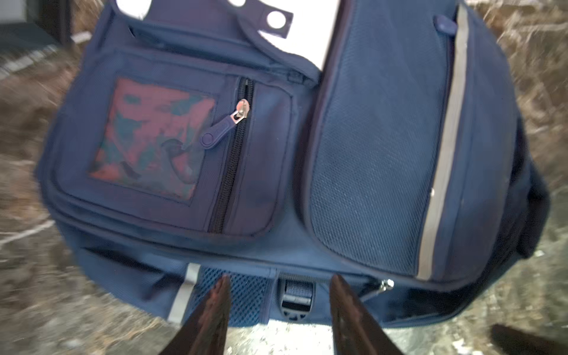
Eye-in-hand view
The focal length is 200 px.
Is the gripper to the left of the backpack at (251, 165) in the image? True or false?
false
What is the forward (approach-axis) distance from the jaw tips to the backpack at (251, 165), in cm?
I'd say 7.6 centimetres.
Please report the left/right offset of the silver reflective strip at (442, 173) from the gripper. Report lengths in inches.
5.0 inches right.
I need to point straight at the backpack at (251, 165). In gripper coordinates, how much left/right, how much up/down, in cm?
It's 2.1 centimetres left and 2.4 centimetres up.
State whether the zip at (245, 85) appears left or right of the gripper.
I'd say left.
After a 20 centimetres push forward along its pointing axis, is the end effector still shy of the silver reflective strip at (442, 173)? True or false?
false
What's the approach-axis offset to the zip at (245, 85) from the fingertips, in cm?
Around 10.7 centimetres forward.
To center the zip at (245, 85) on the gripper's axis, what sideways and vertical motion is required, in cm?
You'd move 2.7 centimetres left and 7.4 centimetres up.
